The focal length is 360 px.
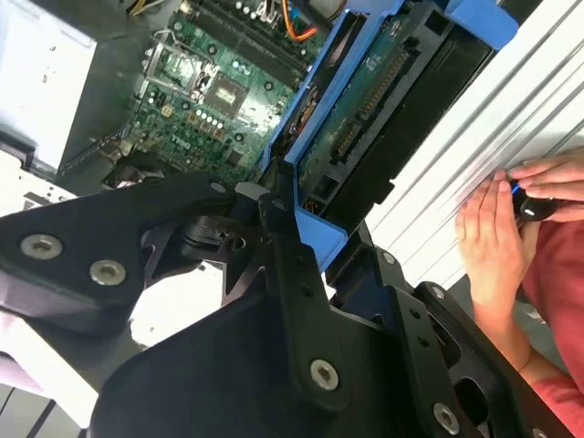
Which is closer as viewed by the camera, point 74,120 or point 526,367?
point 74,120

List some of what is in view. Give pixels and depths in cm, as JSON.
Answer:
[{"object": "disk", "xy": [365, 109], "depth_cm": 12.0}]

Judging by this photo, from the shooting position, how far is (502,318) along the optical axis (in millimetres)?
561

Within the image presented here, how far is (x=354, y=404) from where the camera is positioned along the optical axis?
71mm

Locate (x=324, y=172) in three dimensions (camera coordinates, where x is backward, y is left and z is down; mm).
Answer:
(-130, -12, -16)

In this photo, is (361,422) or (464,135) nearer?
(361,422)

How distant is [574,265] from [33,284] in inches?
31.18

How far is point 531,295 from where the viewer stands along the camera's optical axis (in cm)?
78.2

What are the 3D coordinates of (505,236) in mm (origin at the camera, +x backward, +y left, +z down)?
(-472, -283, 27)

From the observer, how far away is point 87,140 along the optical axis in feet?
1.22

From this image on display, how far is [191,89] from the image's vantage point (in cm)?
43.2

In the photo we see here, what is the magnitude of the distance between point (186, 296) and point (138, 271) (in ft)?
1.94

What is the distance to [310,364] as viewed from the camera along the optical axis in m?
0.07

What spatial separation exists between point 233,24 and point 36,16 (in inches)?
7.24

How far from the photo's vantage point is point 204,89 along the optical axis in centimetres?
43.5

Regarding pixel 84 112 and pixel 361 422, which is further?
pixel 84 112

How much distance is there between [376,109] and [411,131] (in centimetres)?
1.3

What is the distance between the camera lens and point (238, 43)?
400 millimetres
